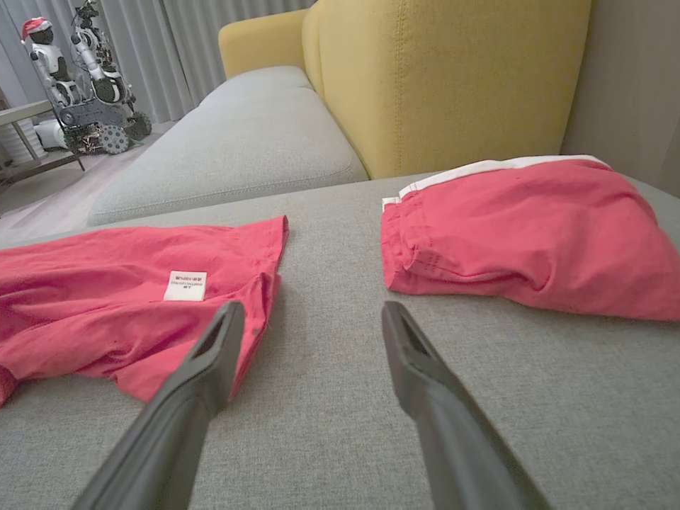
what is distance of the surface at (30, 215) to the camera
Options: 39 inches | 64 inches
64 inches
Which sits closer to the camera, the surface at (621, 49) or the surface at (494, 316), in this frame?
Options: the surface at (621, 49) | the surface at (494, 316)
the surface at (494, 316)
Work out whether the surface at (613, 20) or the surface at (108, 324) is the more distant one.
Options: the surface at (108, 324) | the surface at (613, 20)
the surface at (613, 20)
What's the depth of the surface at (147, 174) in this frame?
Options: 27 inches | 53 inches | 14 inches
27 inches
Checking: how far is the surface at (205, 28) from my camera right now?
Options: 123 inches | 63 inches
123 inches
How much distance lies between the surface at (621, 49) and the surface at (205, 28), point to point?
Options: 93 inches | 139 inches | 308 inches | 207 inches
139 inches
Estimate how far the surface at (147, 174) lies from the surface at (30, 215) in the physical scene.
Options: 157 inches | 97 inches | 60 inches | 256 inches
60 inches
